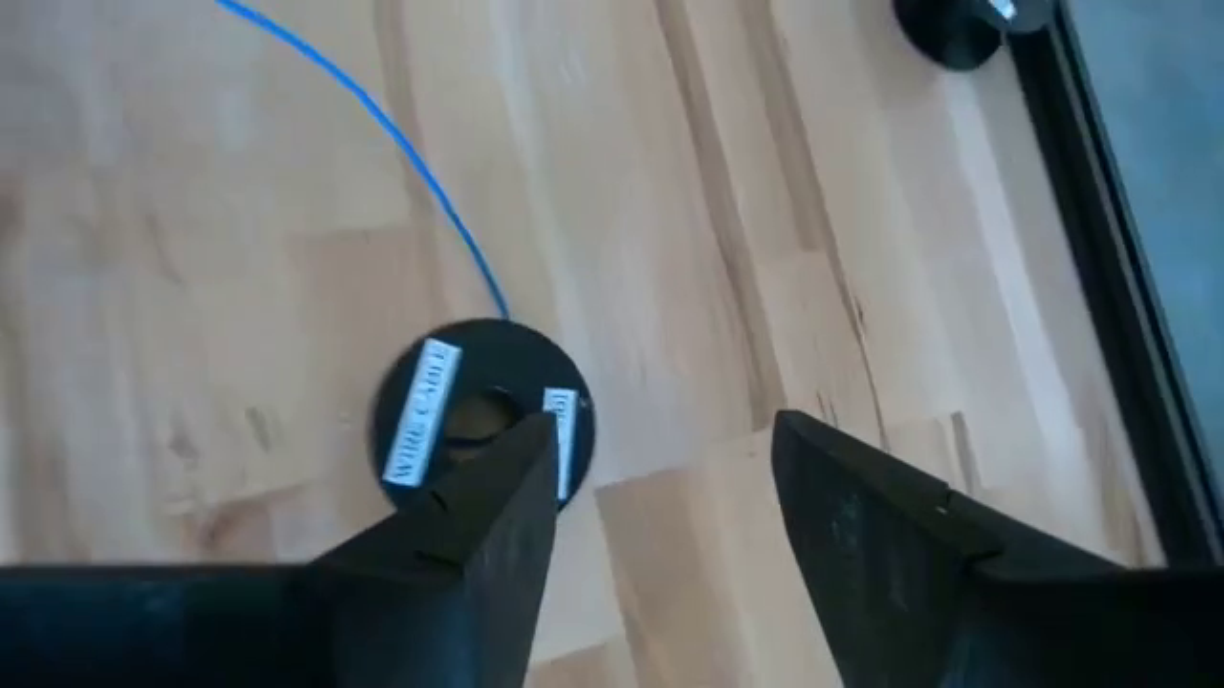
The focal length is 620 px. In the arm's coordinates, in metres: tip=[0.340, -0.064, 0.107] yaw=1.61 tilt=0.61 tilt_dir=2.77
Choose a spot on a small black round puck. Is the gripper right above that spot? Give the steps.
Small black round puck: pixel (488, 413)
Spot straight below the gripper: (557, 450)
Gap right in the picture ≈ -0.024 m
Gap up in the picture ≈ 0.012 m
Picture right, in the arm's axes = (cos(yaw), sin(yaw)) = (cos(1.61), sin(1.61)) = (-0.039, 0.999)
Picture up, in the arm's axes = (-sin(yaw), cos(yaw)) = (-0.999, -0.039)
Move = gap right × picture right + gap up × picture up = -0.024 × (-0.039, 0.999) + 0.012 × (-0.999, -0.039) = (-0.011, -0.024) m
New position = tip + move = (0.340, -0.064) + (-0.011, -0.024) = (0.329, -0.088) m
Distance to move = √((-0.011)² + (-0.024)²) = 0.026 m
Lined up (within 0.02 m)? 0.026 ≥ 0.02, so no
